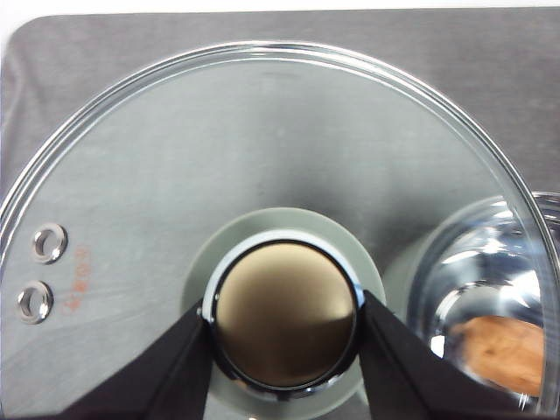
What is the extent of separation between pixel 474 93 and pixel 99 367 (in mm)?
556

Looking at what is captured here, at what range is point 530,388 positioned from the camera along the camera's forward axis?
0.313 metres

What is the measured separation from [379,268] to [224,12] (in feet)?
1.441

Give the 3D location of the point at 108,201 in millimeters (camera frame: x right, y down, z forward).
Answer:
(-220, -9, 478)

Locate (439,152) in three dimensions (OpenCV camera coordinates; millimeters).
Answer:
(186, -71, 500)

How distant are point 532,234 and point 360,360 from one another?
10.3 cm

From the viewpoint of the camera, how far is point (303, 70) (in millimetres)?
555

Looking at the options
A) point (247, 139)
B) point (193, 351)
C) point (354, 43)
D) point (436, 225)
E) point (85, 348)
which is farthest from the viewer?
point (354, 43)

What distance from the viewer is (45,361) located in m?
0.409

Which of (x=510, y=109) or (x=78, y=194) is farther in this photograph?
(x=510, y=109)

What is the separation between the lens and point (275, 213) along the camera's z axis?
132mm

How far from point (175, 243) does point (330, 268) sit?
373mm

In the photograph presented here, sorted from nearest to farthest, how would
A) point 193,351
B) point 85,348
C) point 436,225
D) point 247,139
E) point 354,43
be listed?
point 193,351 → point 85,348 → point 436,225 → point 247,139 → point 354,43

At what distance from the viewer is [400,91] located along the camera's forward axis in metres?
0.177

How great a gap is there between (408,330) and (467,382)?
22 millimetres

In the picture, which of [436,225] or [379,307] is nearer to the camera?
[379,307]

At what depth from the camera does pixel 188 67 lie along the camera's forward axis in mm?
168

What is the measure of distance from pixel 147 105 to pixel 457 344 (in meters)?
0.462

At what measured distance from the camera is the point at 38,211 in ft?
1.555

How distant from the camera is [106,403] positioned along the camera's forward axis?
0.073 meters

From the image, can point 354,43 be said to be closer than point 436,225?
No

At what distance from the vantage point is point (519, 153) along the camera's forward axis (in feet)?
1.631

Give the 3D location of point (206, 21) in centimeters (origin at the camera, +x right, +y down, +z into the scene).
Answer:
(-12.5, -27.9, 59.2)
